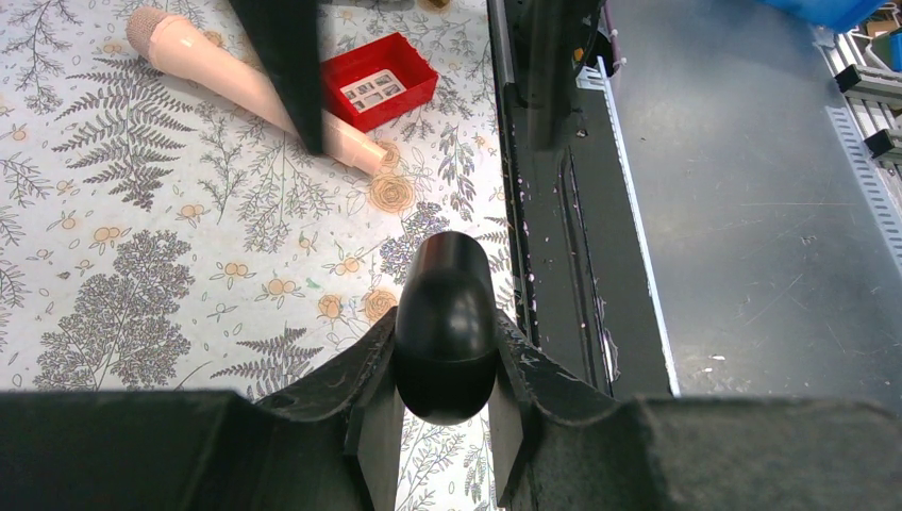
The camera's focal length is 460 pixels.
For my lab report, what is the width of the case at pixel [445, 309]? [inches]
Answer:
Around 1in, I'd say.
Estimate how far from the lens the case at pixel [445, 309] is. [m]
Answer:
Somewhere near 0.10m.
